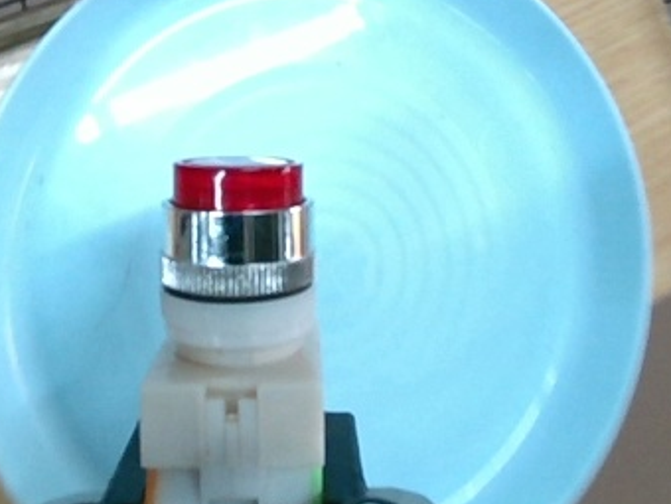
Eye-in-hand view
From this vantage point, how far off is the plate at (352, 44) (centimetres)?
20.5 cm

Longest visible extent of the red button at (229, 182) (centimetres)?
2.1 cm

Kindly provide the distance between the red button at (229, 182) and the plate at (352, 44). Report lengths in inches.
3.6 in

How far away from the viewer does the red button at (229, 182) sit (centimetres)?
12.4 cm

